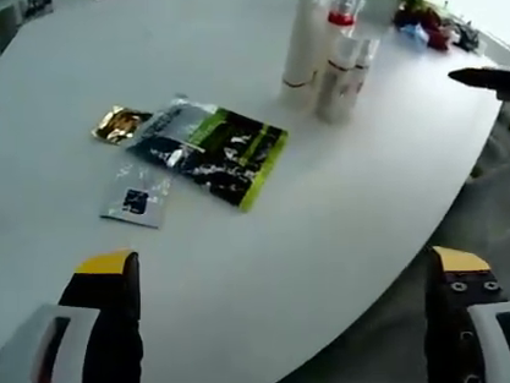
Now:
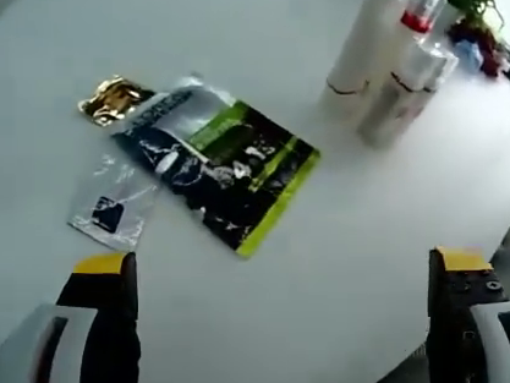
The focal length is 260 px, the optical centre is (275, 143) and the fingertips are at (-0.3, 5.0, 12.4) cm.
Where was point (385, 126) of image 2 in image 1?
[335, 104]
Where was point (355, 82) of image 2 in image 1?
[304, 76]
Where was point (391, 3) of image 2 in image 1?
[316, 8]
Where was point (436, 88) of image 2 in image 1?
[367, 64]
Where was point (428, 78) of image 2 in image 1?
[358, 57]
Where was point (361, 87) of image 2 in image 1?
[310, 79]
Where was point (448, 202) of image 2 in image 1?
[404, 152]
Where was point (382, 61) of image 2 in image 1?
[320, 54]
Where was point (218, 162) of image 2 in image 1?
[213, 150]
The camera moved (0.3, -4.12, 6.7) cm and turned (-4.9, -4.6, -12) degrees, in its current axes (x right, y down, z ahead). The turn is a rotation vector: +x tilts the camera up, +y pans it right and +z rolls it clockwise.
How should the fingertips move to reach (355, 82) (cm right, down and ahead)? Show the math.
In image 1: (304, 76)
Lens distortion: small
Without the rotation = (304, 76) rotated by (4.9, 4.6, 12) degrees = (343, 61)
Shift in y = 61 - 82 = -21 px
Pixels from centre = 61 - 143 = -82 px
Depth = (focal length * move down - pixels from centre * move ahead) / shift = (260 * (-4.12) - (-82) * 6.7) / (-21) = (-1071.2 - (-549.4)) / (-21) = -521.8 / (-21) = 24.8 cm
Right of the camera: about 8.1 cm
Down from the camera: about -6.2 cm
From the fingertips = (right, down, depth) - fingertips = (8.1, -6.2, 24.8) - (-0.3, 5.0, 12.4) = (8.4, -11.2, 12.4) cm
Between the fingers? no
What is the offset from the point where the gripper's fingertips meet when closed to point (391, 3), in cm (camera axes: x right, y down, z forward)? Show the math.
In image 1: (316, 8)
Lens distortion: too large to triangulate
Depth by eye: about 17.6 cm
Right of the camera: about 9.6 cm
Down from the camera: about -11.6 cm
From the fingertips = (right, down, depth) - fingertips = (9.6, -11.6, 17.6) - (-0.3, 5.0, 12.4) = (9.9, -16.6, 5.2) cm
Between the fingers? no
